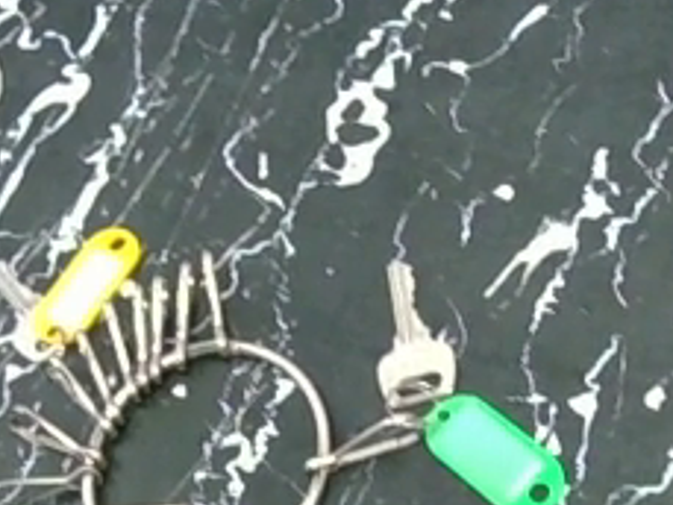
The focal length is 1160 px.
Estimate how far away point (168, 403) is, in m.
0.380
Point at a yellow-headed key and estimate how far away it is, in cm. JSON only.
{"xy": [110, 259], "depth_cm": 40.7}
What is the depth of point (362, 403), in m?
0.364
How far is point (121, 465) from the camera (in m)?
0.375
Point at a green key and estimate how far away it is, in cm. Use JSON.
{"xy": [474, 438], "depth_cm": 34.6}
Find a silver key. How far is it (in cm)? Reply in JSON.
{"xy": [415, 371], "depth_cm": 36.3}
